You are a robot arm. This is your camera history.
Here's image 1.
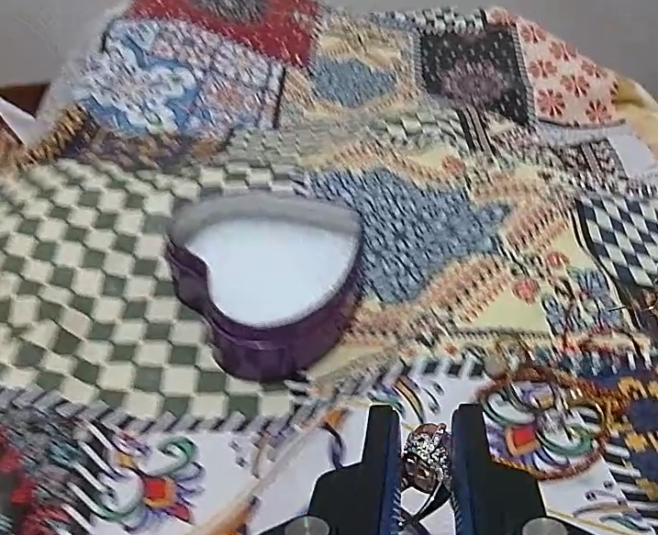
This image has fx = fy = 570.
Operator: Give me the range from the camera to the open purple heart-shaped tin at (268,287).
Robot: 25.6 cm
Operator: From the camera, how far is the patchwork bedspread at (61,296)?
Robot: 26.6 cm
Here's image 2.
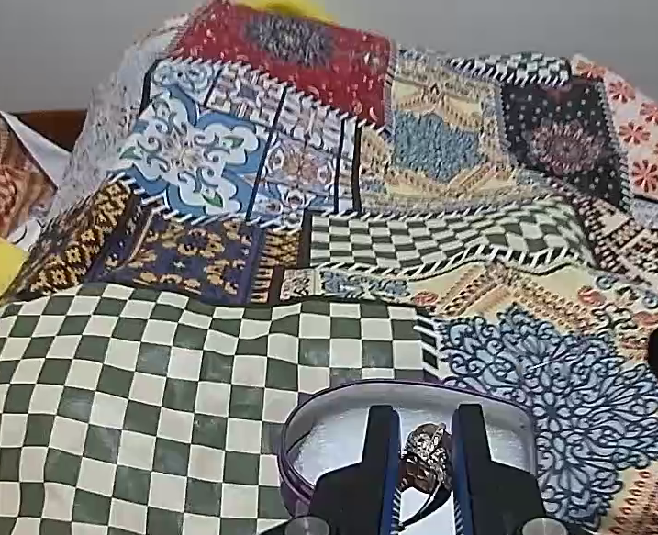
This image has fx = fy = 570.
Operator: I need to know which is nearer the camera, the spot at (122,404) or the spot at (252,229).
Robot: The spot at (122,404)
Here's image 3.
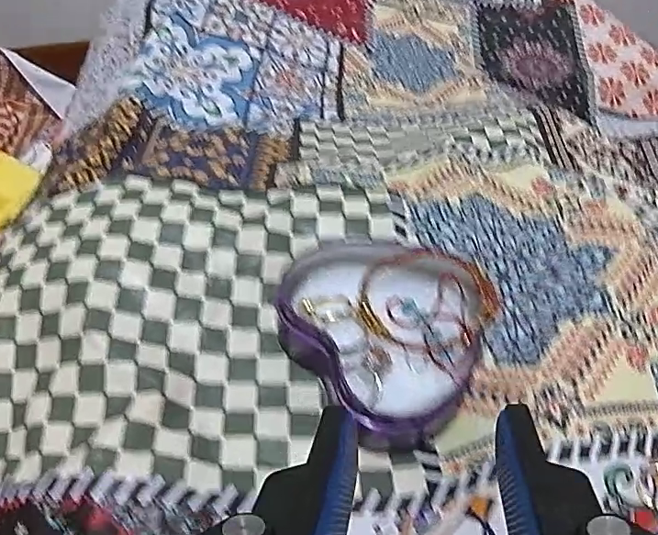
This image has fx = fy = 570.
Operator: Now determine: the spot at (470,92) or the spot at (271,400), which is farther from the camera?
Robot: The spot at (470,92)
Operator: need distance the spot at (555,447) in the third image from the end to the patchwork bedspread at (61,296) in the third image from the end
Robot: 23.8 cm
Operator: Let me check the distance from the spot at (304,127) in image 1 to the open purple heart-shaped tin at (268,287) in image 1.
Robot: 31.3 cm
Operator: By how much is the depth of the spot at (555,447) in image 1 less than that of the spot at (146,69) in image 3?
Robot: 25.6 cm
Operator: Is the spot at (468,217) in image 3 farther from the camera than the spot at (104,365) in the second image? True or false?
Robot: True
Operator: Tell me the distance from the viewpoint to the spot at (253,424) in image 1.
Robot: 22.4 cm
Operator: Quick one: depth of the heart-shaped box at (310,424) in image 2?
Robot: 21.5 cm
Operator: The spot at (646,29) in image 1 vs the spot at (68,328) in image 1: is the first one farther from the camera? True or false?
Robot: True
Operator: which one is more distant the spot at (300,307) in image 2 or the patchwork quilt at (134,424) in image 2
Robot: The spot at (300,307) in image 2
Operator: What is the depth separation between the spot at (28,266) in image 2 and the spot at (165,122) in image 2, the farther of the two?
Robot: 8.1 cm
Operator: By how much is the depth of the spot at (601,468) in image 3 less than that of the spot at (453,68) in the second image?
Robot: 45.5 cm
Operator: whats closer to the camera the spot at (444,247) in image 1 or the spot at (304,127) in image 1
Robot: The spot at (444,247) in image 1
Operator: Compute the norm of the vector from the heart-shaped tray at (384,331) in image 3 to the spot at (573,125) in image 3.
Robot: 35.1 cm
